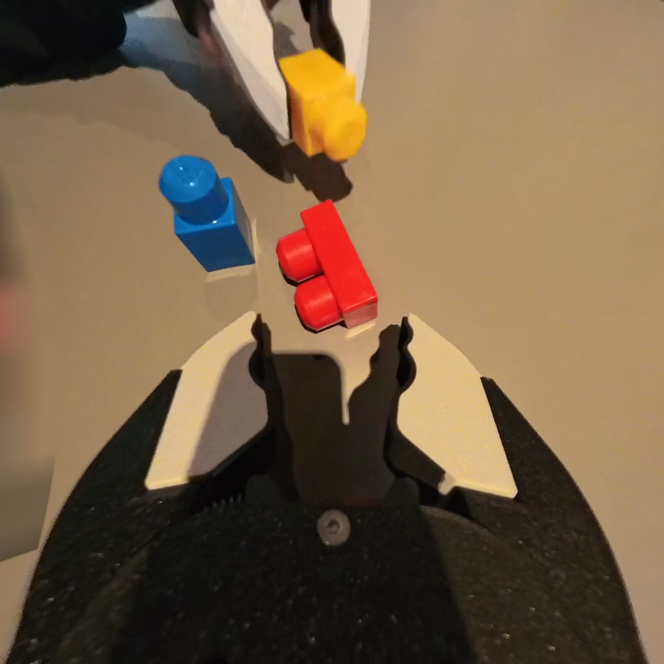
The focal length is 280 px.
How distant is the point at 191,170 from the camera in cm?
12.8

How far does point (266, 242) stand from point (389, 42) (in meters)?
0.22

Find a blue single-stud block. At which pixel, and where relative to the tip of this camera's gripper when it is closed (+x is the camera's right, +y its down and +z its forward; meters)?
(208,222), offset (-0.062, -0.045, -0.002)

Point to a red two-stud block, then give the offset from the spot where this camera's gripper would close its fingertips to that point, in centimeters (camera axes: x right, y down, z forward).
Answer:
[329,267], offset (-0.1, -2.2, -0.2)

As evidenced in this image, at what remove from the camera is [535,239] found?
17.9 centimetres

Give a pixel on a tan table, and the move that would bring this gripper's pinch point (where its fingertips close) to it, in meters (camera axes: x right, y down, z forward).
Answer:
[503, 215], offset (0.115, -0.067, 0.042)

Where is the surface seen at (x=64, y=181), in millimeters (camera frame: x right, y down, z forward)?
(-194, -109, 202)

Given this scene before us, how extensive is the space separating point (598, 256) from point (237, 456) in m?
0.23

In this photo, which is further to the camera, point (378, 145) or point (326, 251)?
point (378, 145)

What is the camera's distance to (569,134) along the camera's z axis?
205 mm

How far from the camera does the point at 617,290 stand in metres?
0.17

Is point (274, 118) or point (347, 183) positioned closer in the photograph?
point (274, 118)

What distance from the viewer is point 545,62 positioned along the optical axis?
0.23m

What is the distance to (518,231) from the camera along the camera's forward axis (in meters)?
0.18

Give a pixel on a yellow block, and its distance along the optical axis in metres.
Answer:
(325, 106), 0.140 metres

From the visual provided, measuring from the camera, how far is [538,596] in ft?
0.14

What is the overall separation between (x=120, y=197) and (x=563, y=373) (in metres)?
0.30

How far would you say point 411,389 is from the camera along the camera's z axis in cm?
8.2

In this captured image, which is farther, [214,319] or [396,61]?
[396,61]

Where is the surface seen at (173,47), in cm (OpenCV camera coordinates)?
(-13.8, -24.9, 24.4)

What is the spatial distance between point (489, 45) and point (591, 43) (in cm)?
8.4
